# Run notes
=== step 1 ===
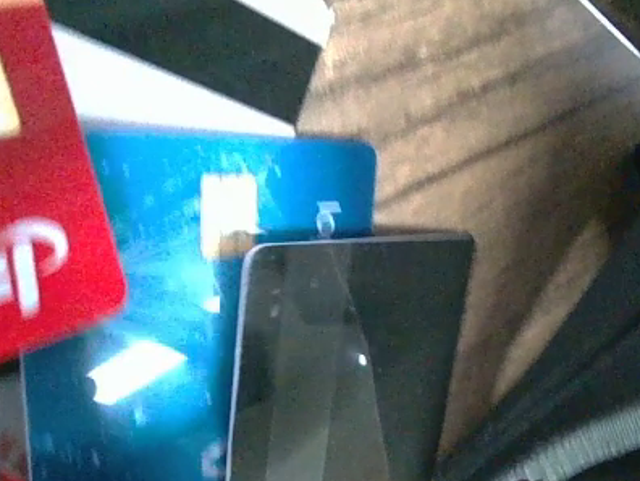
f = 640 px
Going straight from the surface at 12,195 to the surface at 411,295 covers 6.7cm.
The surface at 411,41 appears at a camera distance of 10.3cm.
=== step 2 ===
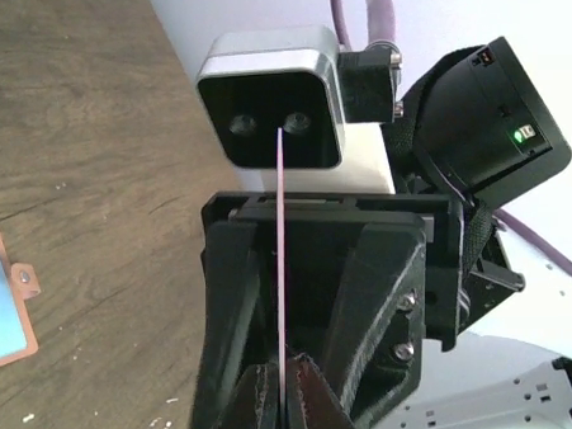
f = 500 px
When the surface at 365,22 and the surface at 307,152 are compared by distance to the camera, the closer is the surface at 307,152.
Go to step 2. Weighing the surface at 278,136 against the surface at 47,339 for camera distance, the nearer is the surface at 278,136.
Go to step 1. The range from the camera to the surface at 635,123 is 14.3cm.
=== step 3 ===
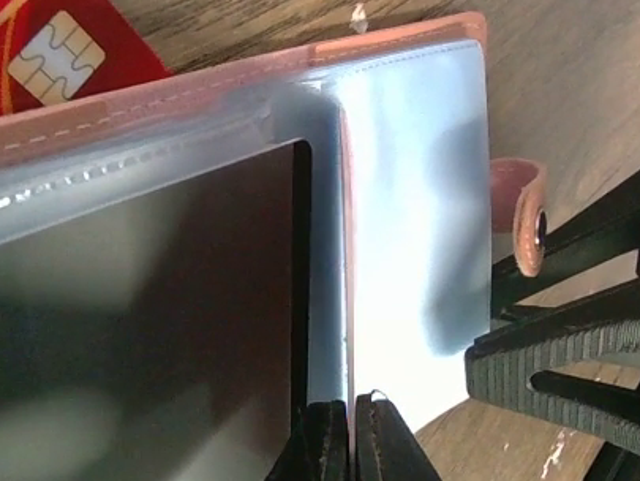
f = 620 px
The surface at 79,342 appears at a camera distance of 8.9cm.
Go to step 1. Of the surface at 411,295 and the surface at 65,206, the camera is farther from the surface at 411,295.
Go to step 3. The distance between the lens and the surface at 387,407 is 8.8cm.
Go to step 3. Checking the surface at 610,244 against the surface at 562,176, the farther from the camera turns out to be the surface at 562,176.
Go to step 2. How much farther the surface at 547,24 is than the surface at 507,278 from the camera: 36.7cm.
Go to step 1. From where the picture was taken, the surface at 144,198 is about 8.3cm away.
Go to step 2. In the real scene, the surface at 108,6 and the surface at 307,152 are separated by 59.4cm, point to point.
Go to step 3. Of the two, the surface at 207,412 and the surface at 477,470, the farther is the surface at 477,470.
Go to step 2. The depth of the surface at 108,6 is 64.6cm.
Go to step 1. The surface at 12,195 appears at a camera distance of 6.9cm.
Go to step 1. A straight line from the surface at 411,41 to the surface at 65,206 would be 6.0cm long.
